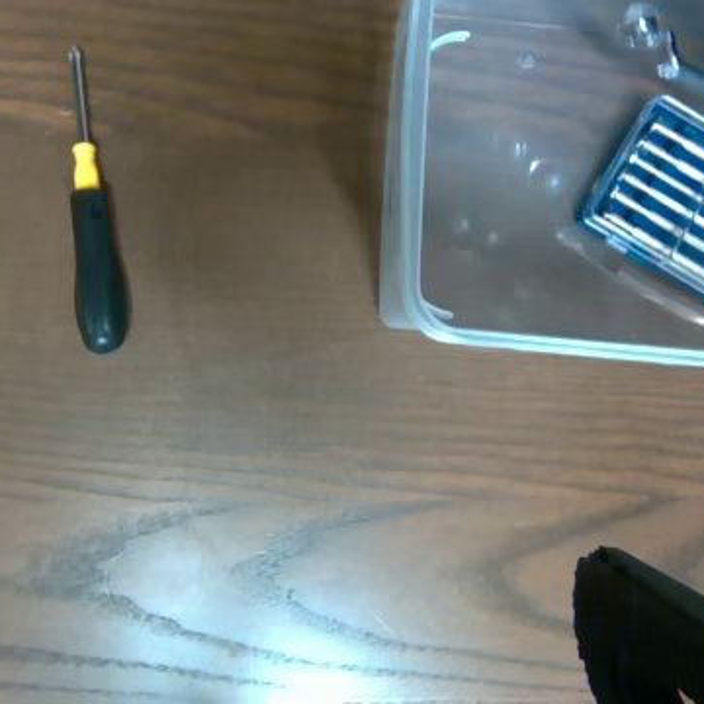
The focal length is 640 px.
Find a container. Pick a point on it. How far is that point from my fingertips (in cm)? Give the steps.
Where the fingertips would meet: pixel (261, 577), depth ≈ 9.5 cm
Container: pixel (527, 90), depth ≈ 32.3 cm
Forward = object depth - fingertip depth = 32.3 - 9.5 = 22.8 cm
Right of the fingertips ≈ 13.3 cm
Down from the fingertips ≈ -16.8 cm
Distance = √(forward² + right² + down²) = √(22.8² + 13.3² + (-16.8)²) = 31.3 cm
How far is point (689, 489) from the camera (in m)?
0.32
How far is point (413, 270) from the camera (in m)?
0.32
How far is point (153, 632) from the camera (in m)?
0.31
